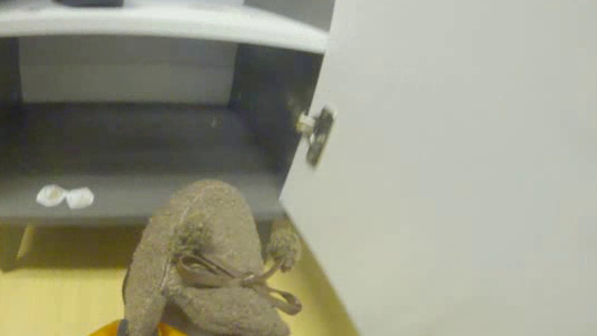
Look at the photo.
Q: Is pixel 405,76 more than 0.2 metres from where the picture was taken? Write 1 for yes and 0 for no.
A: 1
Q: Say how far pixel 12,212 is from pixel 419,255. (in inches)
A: Estimated: 13.6 inches.
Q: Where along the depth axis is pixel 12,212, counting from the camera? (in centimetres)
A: Depth: 25.2 centimetres.
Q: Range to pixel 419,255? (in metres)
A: Roughly 0.244 metres from the viewpoint.
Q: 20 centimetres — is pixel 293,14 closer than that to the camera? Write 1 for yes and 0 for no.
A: 0
